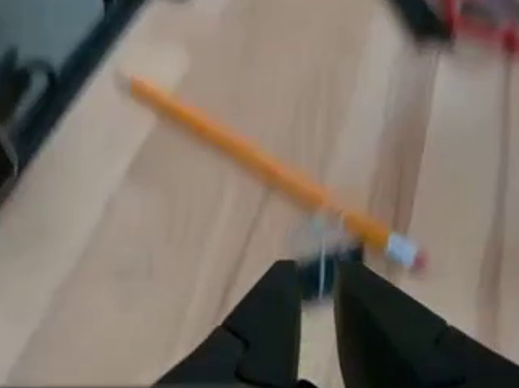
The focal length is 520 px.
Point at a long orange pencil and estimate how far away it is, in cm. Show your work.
Position in the image: (282, 176)
Edge pixels: (129, 81), (424, 263)
Span in the image = √((424 − 129)² + (263 − 81)²) = 347 px
Physical span ≈ 17.6 cm
Distance from the camera = focal length × physical span ÷ span in the image = 520 × 17.6 ÷ 347 = 26.4 cm
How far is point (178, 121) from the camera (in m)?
0.271
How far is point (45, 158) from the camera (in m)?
0.249
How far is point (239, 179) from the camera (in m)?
0.256
